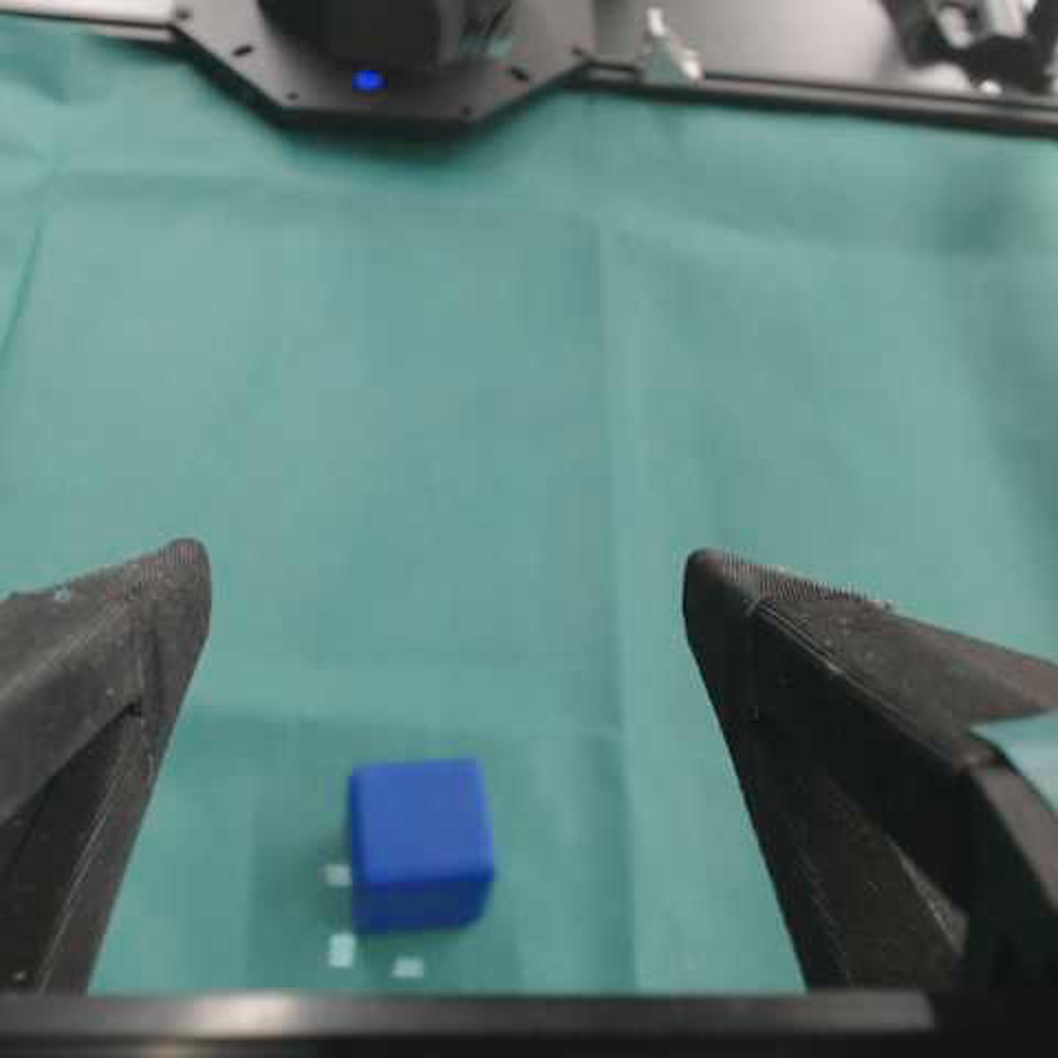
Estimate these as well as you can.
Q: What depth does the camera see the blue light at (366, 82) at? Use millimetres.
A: 630 millimetres
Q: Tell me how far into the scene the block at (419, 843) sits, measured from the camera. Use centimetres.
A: 39.4 centimetres
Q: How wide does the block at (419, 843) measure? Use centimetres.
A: 4.0 centimetres
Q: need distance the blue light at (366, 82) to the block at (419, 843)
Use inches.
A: 14.7 inches
